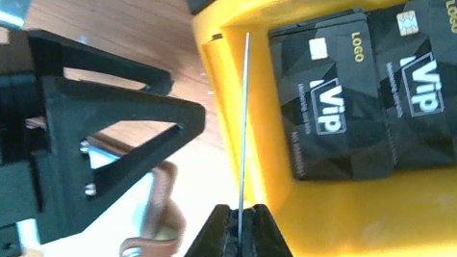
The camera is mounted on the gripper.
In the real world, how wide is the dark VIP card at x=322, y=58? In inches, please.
About 2.0 in.
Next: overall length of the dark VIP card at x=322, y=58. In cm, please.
8.7 cm.
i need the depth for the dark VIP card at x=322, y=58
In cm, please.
I'd say 20.0 cm.
